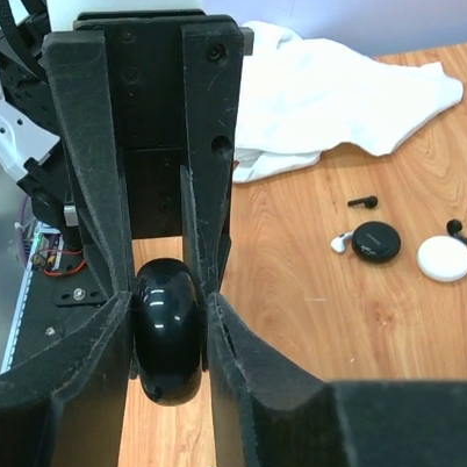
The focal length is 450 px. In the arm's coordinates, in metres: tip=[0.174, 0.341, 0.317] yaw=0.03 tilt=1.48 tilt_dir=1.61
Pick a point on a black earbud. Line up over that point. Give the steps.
Black earbud: at (454, 225)
Going straight down, the gripper lands at: (238, 465)
Gap right in the image: about 0.243 m
Gap up in the image: about 0.217 m
Image right, in the arm's axes = (cos(yaw), sin(yaw)) = (cos(0.03), sin(0.03)) = (1.000, 0.030)
Image up, in the arm's axes = (-sin(yaw), cos(yaw)) = (-0.030, 1.000)
Move = gap right * image right + gap up * image up = 0.243 * (1.000, 0.030) + 0.217 * (-0.030, 1.000) = (0.236, 0.224) m
Goal = tip + move = (0.174, 0.341) + (0.236, 0.224) = (0.410, 0.565) m
Distance to move = sqrt(0.236^2 + 0.224^2) = 0.325 m
Lined up to begin with (within 0.02 m)? 0.325 >= 0.02, so no
